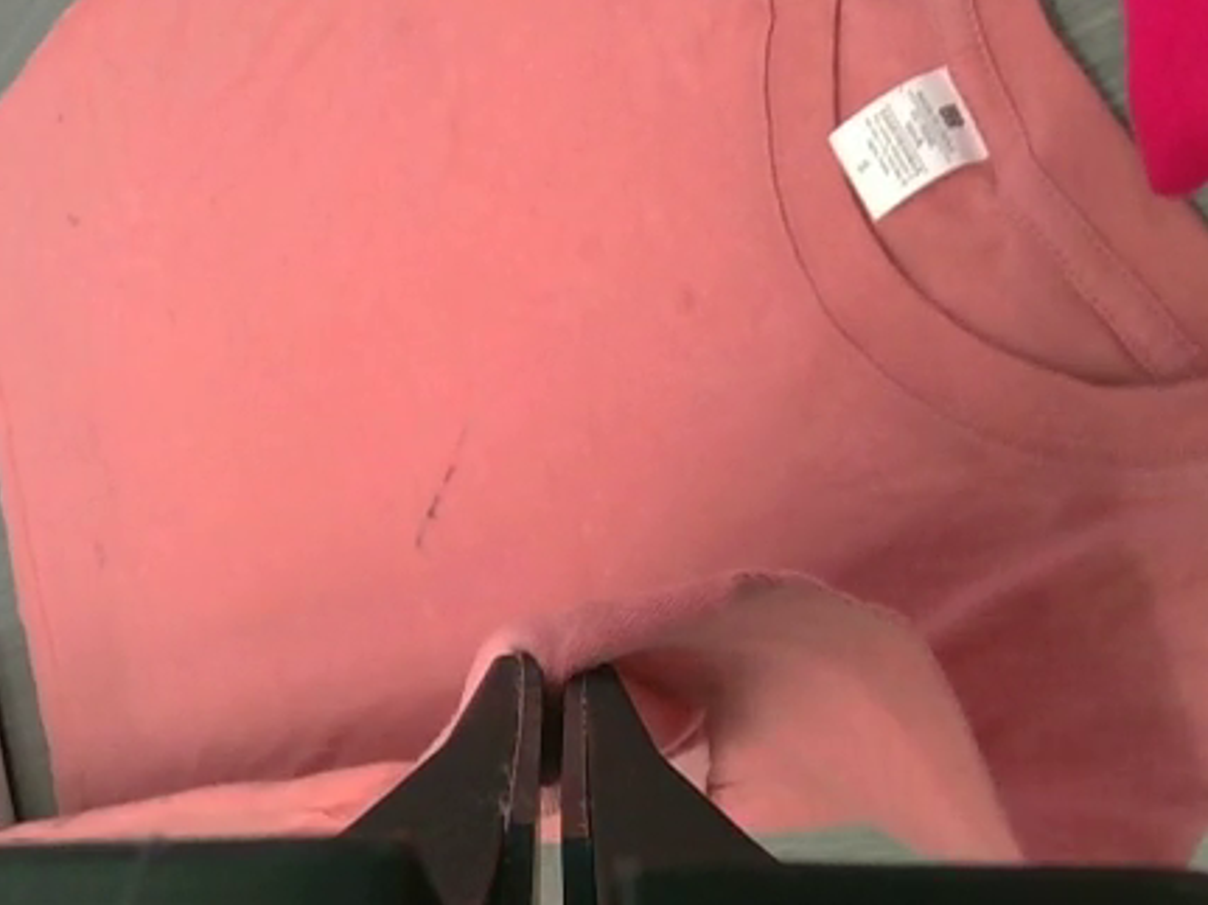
the small white label - width: 3 centimetres
the small white label distance from lens: 27 centimetres
